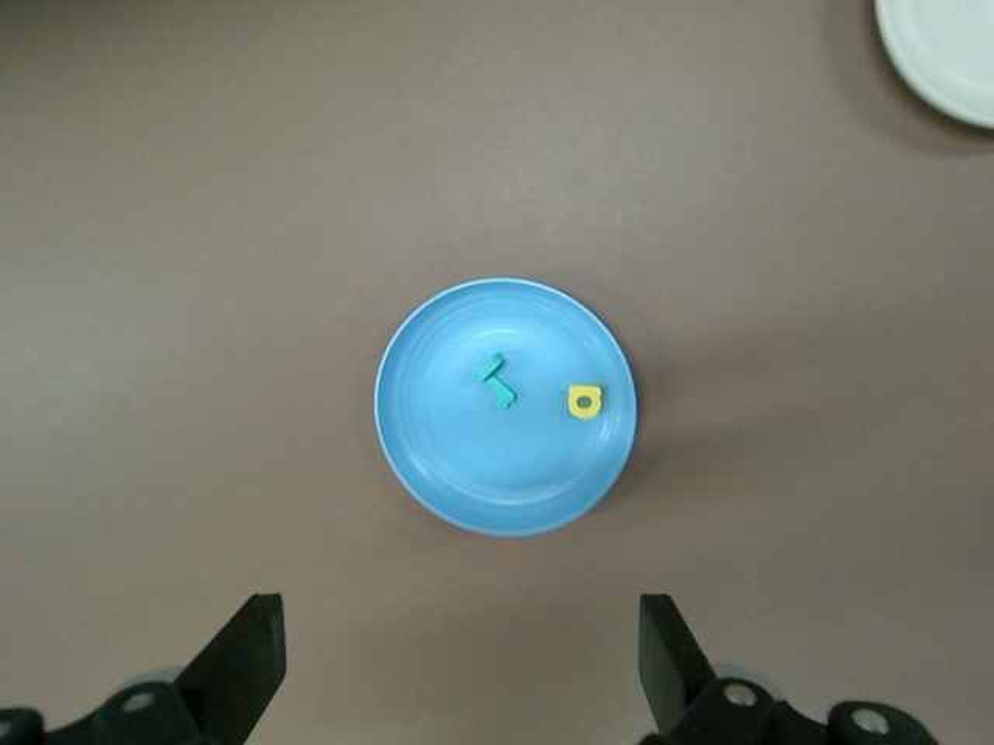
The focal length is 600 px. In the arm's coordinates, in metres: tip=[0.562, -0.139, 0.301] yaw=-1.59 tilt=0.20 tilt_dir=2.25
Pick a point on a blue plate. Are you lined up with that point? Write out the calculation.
Blue plate: at (482, 438)
Where the gripper would land: (549, 374)
Error right in the image ≈ -0.053 m
Error up in the image ≈ -0.052 m
Image right, in the arm's axes = (cos(yaw), sin(yaw)) = (cos(-1.59), sin(-1.59)) = (-0.019, -1.000)
Image up, in the arm's axes = (-sin(yaw), cos(yaw)) = (1.000, -0.019)
Move = error right * image right + error up * image up = -0.053 * (-0.019, -1.000) + (-0.052) * (1.000, -0.019) = (-0.051, 0.054) m
New position = tip + move = (0.562, -0.139) + (-0.051, 0.054) = (0.511, -0.085) m
Distance to move = sqrt((-0.051)^2 + 0.054^2) = 0.074 m
Lined up (within 0.02 m)? 0.074 >= 0.02, so no
